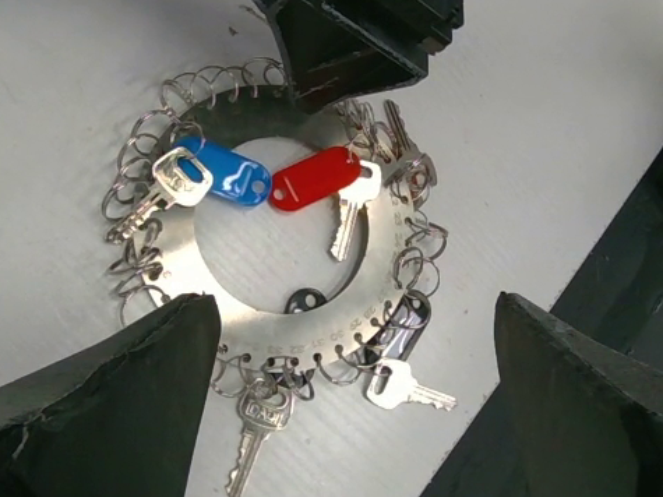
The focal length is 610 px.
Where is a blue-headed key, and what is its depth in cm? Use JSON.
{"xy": [240, 184], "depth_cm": 28.5}
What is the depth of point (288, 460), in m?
0.285
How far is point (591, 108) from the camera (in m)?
0.401
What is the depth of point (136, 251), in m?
0.274
